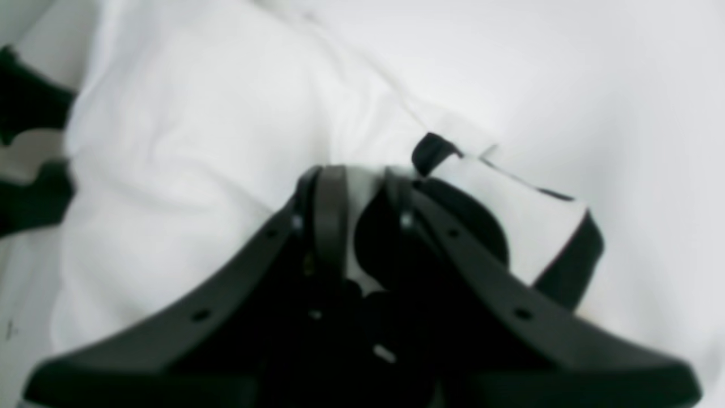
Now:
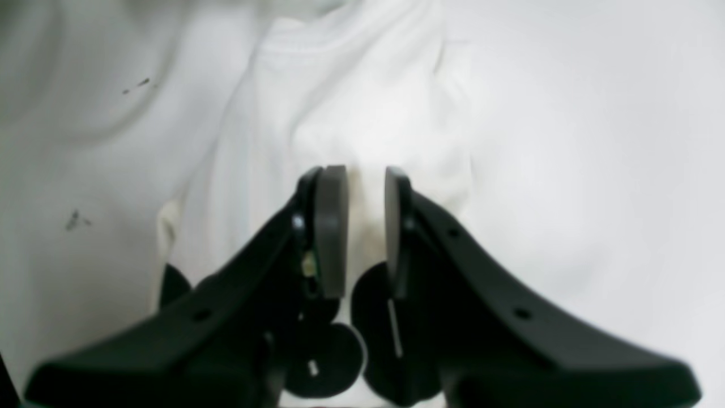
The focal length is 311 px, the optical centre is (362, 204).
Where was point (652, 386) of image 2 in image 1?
on the gripper
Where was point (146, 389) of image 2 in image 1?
on the gripper
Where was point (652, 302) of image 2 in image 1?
out of view
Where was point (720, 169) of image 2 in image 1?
out of view
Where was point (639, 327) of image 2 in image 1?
out of view
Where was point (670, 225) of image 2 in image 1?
out of view
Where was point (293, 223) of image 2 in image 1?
on the gripper
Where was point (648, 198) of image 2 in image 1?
out of view
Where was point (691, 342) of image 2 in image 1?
out of view
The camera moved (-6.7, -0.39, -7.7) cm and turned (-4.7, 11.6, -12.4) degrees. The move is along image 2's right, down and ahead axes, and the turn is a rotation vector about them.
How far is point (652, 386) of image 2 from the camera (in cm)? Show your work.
Same point in image 1: it moves with the camera, so can't triangulate
Estimated depth ≈ 3.9 cm
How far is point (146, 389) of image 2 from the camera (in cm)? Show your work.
Same point in image 1: it moves with the camera, so can't triangulate
Estimated depth ≈ 3.9 cm
